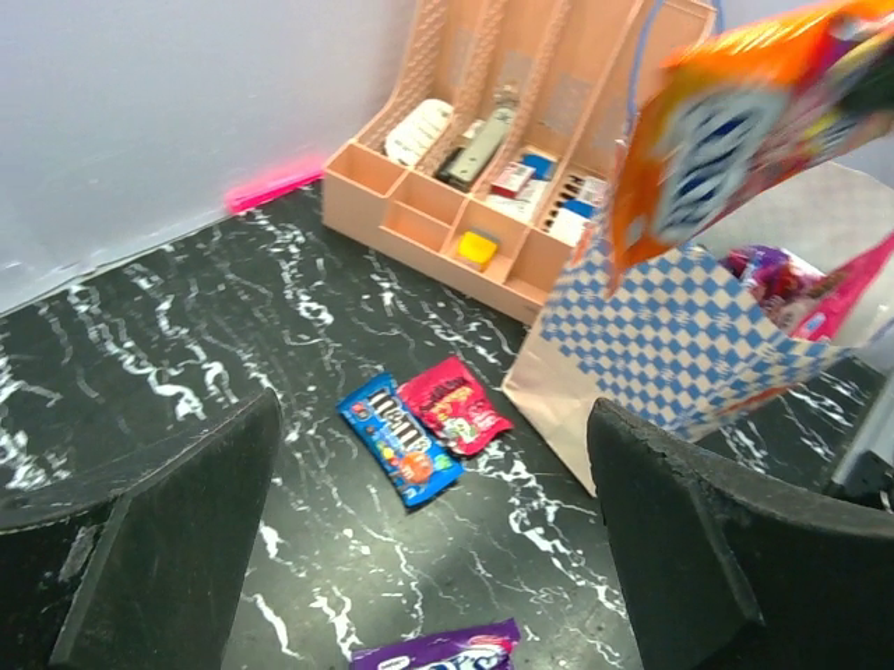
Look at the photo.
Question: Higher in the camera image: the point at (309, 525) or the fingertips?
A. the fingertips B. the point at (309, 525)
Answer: A

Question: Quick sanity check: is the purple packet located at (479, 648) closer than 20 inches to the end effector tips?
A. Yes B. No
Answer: A

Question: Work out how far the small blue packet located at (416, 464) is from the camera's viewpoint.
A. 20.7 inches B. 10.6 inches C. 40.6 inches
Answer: A

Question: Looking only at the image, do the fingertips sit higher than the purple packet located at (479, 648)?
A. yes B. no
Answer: A

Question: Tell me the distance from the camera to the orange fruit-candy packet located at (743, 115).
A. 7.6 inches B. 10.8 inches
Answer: A

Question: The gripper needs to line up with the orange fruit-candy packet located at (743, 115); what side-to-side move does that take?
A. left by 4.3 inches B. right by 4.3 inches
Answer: B

